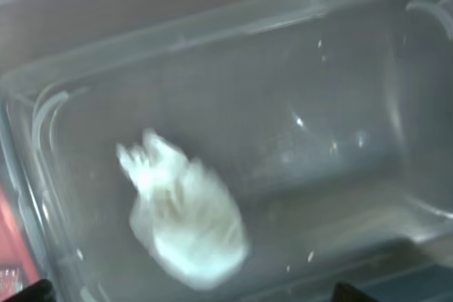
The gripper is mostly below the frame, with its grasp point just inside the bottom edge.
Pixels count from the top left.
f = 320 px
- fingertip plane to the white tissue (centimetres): 10
